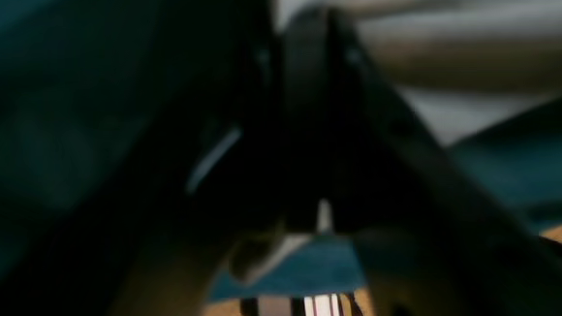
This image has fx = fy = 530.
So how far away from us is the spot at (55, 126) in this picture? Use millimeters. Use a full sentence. From the lens, the spot at (55, 126) is about 166 millimeters away.
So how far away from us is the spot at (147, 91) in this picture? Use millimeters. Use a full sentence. From the lens, the spot at (147, 91) is about 170 millimeters away.
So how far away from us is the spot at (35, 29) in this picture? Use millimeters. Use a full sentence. From the lens, the spot at (35, 29) is about 162 millimeters away.
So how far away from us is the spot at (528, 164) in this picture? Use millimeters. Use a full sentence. From the lens, the spot at (528, 164) is about 201 millimeters away.
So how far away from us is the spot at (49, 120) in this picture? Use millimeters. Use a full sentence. From the lens, the spot at (49, 120) is about 165 millimeters away.
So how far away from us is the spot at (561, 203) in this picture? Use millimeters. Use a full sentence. From the lens, the spot at (561, 203) is about 207 millimeters away.
